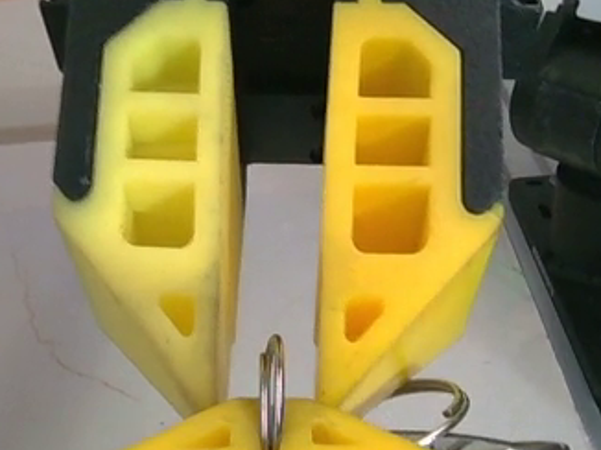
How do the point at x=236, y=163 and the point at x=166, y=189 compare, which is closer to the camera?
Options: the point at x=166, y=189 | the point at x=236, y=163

the point at x=166, y=189

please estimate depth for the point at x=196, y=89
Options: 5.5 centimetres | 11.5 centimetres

11.5 centimetres

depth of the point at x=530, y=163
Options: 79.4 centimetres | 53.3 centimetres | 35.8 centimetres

53.3 centimetres

